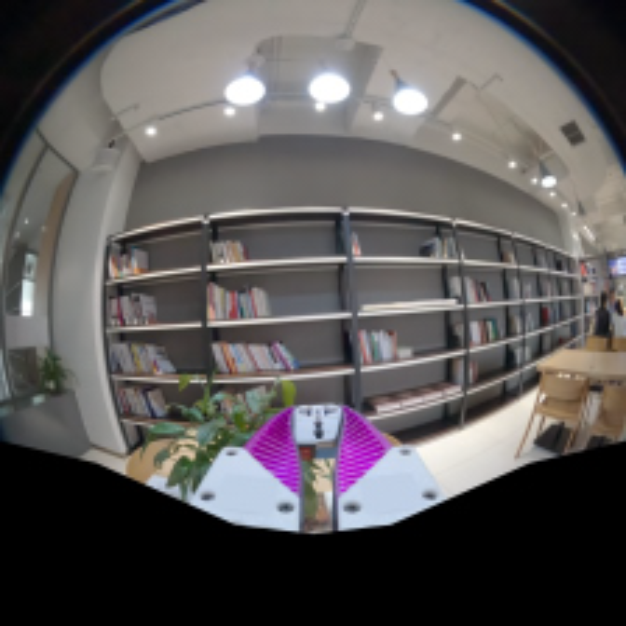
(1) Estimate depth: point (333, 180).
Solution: 84.8in or so.
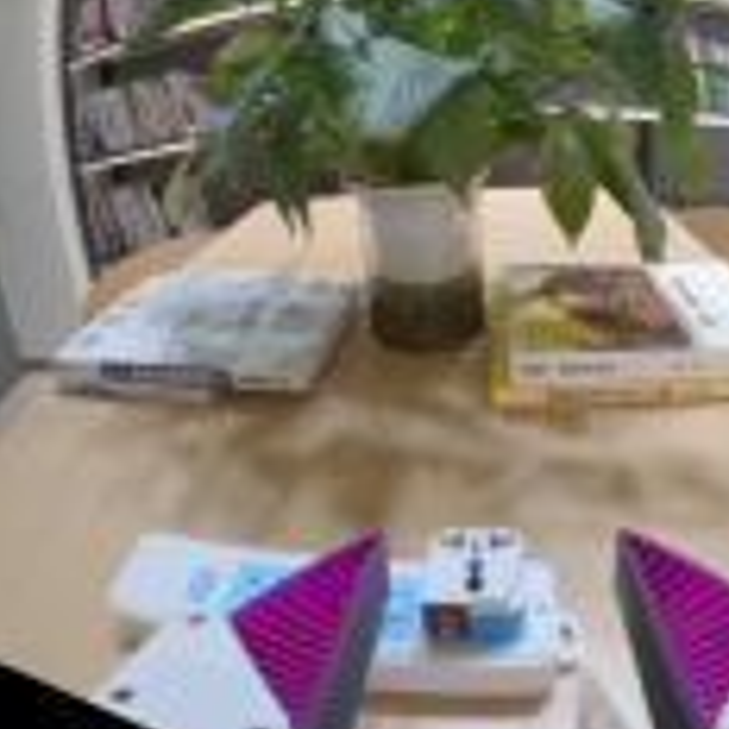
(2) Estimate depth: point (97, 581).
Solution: 10.5in or so.
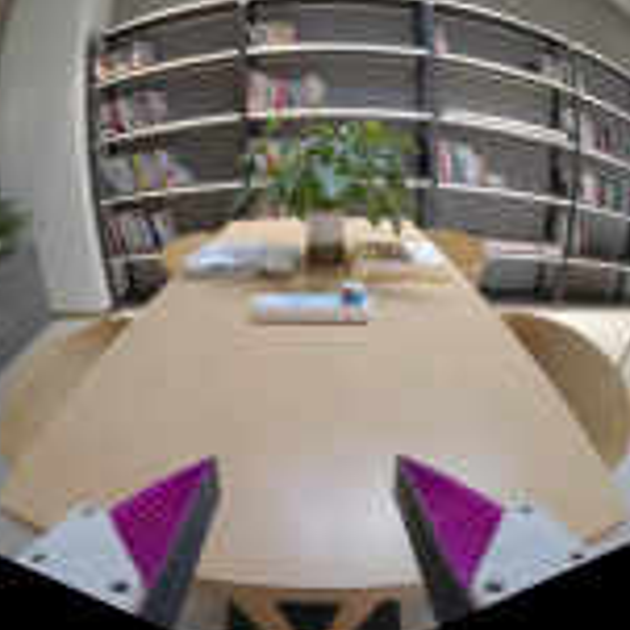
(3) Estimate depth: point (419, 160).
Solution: 84.9in or so.
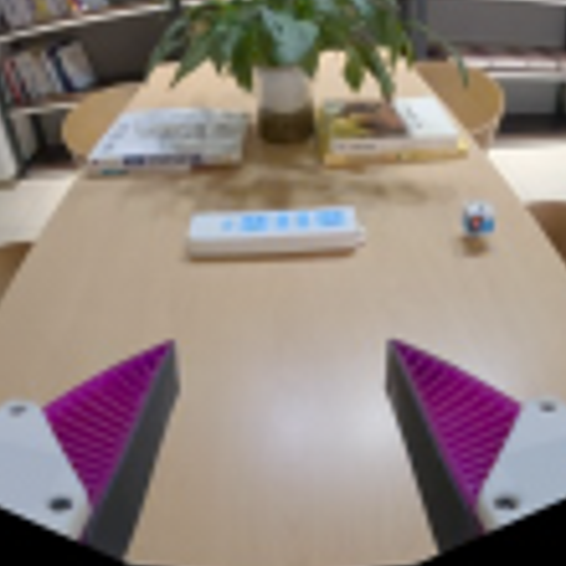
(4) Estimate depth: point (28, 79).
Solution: 76.3in or so.
